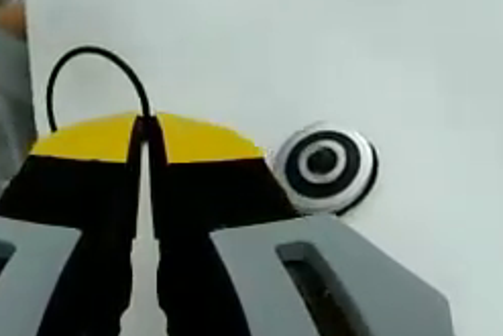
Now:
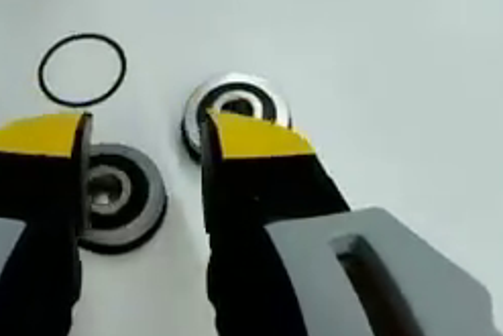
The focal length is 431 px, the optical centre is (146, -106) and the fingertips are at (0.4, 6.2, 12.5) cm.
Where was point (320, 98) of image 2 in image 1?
[398, 132]
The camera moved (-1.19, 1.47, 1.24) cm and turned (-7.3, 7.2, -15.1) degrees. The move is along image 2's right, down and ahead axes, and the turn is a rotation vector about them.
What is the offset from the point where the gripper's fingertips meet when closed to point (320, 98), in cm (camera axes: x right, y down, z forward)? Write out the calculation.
In image 1: (398, 132)
Lens distortion: too large to triangulate
Depth ≈ 16.4 cm
Right of the camera ≈ 7.7 cm
Down from the camera ≈ 9.0 cm
Offset = (right, down, depth) - fingertips = (7.7, 9.0, 16.4) - (0.4, 6.2, 12.5) = (7.3, 2.8, 3.9) cm
Between the fingers? no
